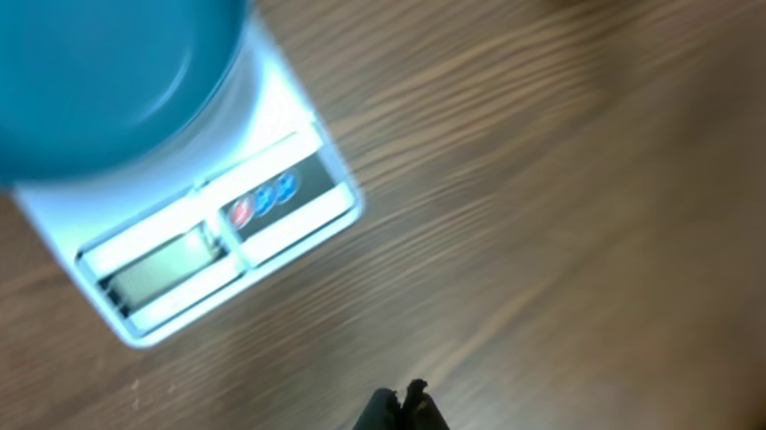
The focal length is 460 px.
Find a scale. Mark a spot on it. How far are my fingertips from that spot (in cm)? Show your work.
Where the fingertips would meet: pixel (403, 413), depth: about 9.5 cm
Scale: pixel (169, 231), depth: about 24.4 cm
Ahead = object depth - fingertip depth = 24.4 - 9.5 = 14.9 cm
Right of the fingertips: about -12.8 cm
Down from the fingertips: about -4.5 cm
Straight-line distance = sqrt(ahead^2 + right^2 + down^2) = sqrt(14.9^2 + (-12.8)^2 + (-4.5)^2) = 20.2 cm
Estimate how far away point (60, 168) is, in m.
0.198
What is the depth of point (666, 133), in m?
0.340
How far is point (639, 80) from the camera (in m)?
0.334
